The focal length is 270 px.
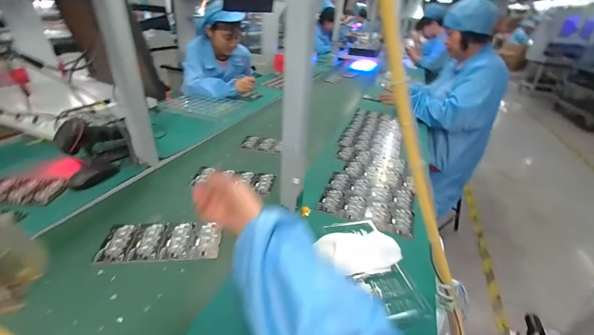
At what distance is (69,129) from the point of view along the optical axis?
0.718 metres

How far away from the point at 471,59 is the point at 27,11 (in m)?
1.991

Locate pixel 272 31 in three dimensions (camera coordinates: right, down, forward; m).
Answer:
(-0.186, -1.036, 2.085)

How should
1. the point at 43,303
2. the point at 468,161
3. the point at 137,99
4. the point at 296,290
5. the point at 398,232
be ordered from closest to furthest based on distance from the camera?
1. the point at 296,290
2. the point at 43,303
3. the point at 398,232
4. the point at 137,99
5. the point at 468,161

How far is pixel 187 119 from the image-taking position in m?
1.137

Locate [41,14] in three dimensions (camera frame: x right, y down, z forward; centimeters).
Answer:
(-126.5, -75.6, 135.5)

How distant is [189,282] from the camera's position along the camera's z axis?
477 mm

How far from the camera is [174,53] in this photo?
235.5cm

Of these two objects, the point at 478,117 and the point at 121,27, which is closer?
the point at 121,27

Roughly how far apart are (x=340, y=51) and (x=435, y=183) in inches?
67.75

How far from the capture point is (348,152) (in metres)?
0.931

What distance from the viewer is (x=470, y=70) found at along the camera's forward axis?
1.203 meters

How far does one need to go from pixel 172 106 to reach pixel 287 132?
109.8 centimetres

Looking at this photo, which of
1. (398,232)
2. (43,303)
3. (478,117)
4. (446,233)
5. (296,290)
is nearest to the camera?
(296,290)

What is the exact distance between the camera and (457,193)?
1542mm

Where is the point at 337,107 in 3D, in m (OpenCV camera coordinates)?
(0.312, -0.466, 2.116)

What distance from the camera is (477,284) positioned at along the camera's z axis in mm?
1477

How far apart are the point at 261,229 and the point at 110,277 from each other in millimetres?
340

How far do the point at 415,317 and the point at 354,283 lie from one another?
10.3 centimetres

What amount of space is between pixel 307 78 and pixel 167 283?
191.5 cm

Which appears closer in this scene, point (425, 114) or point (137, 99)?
point (137, 99)

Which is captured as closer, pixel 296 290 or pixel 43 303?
pixel 296 290

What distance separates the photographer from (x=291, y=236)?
36.3cm
